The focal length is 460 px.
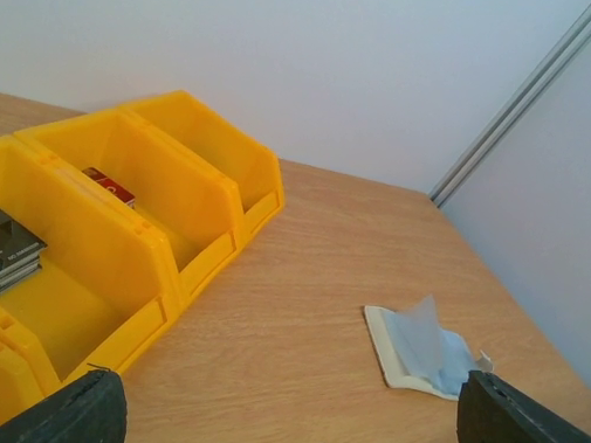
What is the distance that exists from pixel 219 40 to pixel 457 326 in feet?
1.564

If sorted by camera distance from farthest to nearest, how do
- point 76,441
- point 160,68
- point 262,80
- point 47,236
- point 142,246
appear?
1. point 262,80
2. point 160,68
3. point 47,236
4. point 142,246
5. point 76,441

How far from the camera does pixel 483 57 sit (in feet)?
2.452

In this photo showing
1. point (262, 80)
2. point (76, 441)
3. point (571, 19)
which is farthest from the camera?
point (571, 19)

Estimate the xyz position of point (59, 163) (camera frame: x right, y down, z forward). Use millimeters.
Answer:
(-176, -44, 338)

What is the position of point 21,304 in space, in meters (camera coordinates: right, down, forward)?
(-0.198, 0.060, 0.323)

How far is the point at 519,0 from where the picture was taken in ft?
2.281

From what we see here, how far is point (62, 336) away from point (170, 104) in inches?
11.21

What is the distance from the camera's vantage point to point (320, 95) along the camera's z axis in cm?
67.2

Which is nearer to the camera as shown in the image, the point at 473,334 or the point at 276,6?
the point at 276,6

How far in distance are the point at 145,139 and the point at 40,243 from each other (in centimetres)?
13.9

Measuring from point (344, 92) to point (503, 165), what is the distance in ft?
1.222

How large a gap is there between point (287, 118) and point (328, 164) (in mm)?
133

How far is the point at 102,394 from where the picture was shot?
0.274 ft

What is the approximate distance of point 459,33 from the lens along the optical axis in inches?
27.30

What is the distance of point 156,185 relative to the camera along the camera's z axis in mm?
450

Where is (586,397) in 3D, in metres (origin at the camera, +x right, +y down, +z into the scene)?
(0.416, 0.252, 0.646)

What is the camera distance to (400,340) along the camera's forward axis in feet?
1.685

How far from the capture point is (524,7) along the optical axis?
0.709 m

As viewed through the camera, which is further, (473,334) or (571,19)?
(571,19)

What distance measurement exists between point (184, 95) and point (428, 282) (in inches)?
16.56

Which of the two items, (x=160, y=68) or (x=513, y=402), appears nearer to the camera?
(x=513, y=402)

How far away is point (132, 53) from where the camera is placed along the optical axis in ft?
1.722
